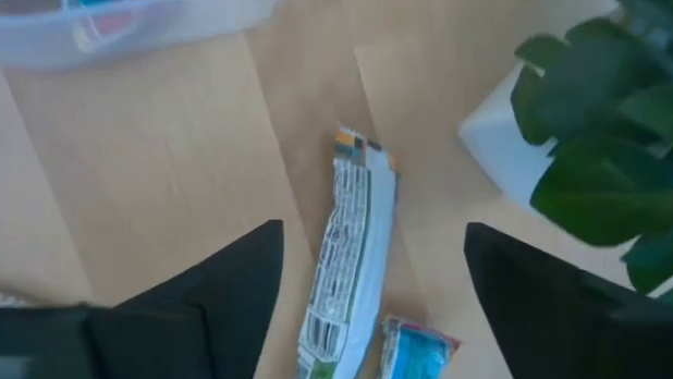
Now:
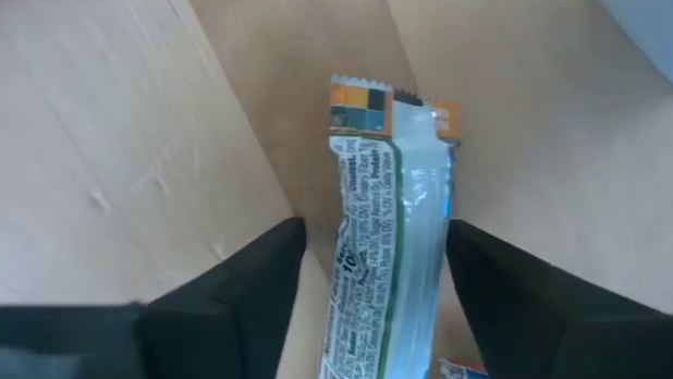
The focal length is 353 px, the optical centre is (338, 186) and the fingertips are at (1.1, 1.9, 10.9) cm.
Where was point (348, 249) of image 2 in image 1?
[335, 227]
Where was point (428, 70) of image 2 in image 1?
[384, 133]
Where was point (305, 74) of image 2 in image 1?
[317, 126]
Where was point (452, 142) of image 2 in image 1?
[396, 172]
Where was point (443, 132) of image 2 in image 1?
[391, 166]
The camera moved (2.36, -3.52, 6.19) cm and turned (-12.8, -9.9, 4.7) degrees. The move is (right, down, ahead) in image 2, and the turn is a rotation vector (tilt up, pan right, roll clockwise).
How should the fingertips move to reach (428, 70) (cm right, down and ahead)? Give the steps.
In image 1: (384, 133)
Lens distortion: small
With the camera's turn undone = (384, 133) rotated by (12.8, 9.9, -4.7) degrees = (445, 37)
Disparity in y = 37 - 70 = -33 px
Pixels from centre = 37 - 186 = -149 px
Depth = (focal length * move down - pixels from centre * move ahead) / disparity = (353 * (-3.52) - (-149) * 6.19) / (-33) = (-1242.56 - (-922.31)) / (-33) = -320.25 / (-33) = 9.7 cm
Right of the camera = (x - centre x) * depth / focal length = (428 - 338) * 9.7 / 353 = 2.5 cm
Down from the camera = (y - centre y) * depth / focal length = (70 - 186) * 9.7 / 353 = -3.2 cm
Offset = (right, down, depth) - fingertips = (2.5, -3.2, 9.7) - (1.1, 1.9, 10.9) = (1.4, -5.1, -1.2) cm
If I closed now, would that point be between the fingertips? no
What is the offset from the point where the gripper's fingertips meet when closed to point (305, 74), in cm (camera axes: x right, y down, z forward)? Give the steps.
In image 1: (317, 126)
Lens distortion: small
With the camera's turn undone = (317, 126) rotated by (12.8, 9.9, -4.7) degrees = (370, 39)
Disparity in x = 370 - 305 = 65 px
Pixels from centre = 370 - 338 = 32 px
Depth = (focal length * move right - pixels from centre * move ahead) / disparity = (353 * 2.36 - 32 * 6.19) / 65 = (833.08 - 198.08) / 65 = 635 / 65 = 9.8 cm
Right of the camera = (x - centre x) * depth / focal length = (305 - 338) * 9.8 / 353 = -0.9 cm
Down from the camera = (y - centre y) * depth / focal length = (74 - 186) * 9.8 / 353 = -3.1 cm
Offset = (right, down, depth) - fingertips = (-0.9, -3.1, 9.8) - (1.1, 1.9, 10.9) = (-2.0, -5.0, -1.1) cm
If I closed now, would that point be between the fingertips? no
